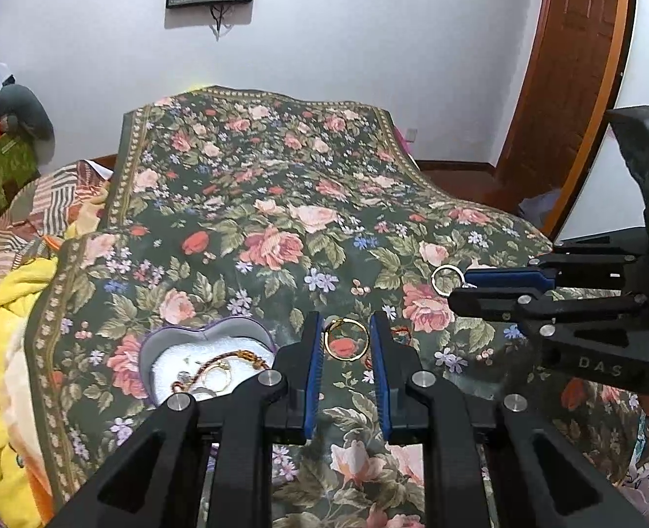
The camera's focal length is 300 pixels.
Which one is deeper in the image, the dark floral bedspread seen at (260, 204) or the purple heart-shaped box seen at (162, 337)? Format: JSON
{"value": "dark floral bedspread"}
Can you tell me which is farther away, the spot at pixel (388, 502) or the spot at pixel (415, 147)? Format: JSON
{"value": "spot at pixel (415, 147)"}
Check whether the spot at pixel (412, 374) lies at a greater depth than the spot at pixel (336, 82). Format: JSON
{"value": false}
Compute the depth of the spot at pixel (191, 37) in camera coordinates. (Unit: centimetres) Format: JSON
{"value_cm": 99.4}
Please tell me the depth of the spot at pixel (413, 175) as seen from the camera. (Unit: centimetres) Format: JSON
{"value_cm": 72.9}
